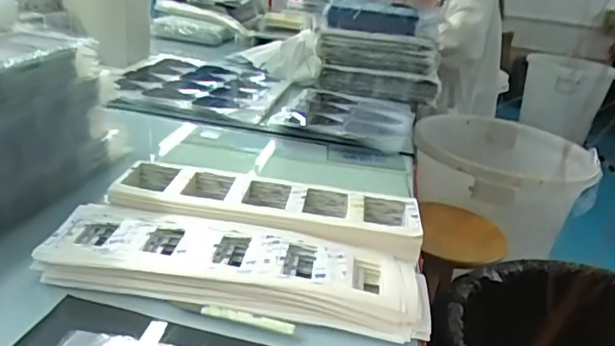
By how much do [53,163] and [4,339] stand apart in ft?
0.73

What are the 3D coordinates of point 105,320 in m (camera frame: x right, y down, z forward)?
(-0.158, 0.116, 0.432)

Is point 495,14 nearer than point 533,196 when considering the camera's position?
No

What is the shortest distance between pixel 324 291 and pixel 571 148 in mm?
1621

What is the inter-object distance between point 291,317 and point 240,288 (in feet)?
0.16

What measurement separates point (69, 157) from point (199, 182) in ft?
0.48

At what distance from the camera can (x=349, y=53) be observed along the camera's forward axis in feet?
4.47

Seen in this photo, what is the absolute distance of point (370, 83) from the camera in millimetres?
1266

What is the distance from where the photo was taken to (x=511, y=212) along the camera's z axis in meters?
1.59

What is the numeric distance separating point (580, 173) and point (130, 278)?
5.424 ft

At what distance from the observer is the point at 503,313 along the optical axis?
997mm

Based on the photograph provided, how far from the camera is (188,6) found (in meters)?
1.78

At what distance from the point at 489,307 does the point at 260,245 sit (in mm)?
625

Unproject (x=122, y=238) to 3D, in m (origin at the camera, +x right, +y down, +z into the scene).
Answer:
(-0.164, 0.058, 0.490)

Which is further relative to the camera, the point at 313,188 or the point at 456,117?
the point at 456,117

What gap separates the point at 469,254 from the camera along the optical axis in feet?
4.85

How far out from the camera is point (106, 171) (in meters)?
0.69

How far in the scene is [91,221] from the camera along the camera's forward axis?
521 millimetres

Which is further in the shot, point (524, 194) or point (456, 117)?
point (456, 117)

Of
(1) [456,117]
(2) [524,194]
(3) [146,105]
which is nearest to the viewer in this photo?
(3) [146,105]

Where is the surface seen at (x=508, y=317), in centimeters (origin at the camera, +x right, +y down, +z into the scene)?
(36.5, 26.3, 100.4)

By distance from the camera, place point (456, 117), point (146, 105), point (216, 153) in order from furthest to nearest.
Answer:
point (456, 117) > point (146, 105) > point (216, 153)

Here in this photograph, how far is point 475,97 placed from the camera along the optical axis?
8.186 ft
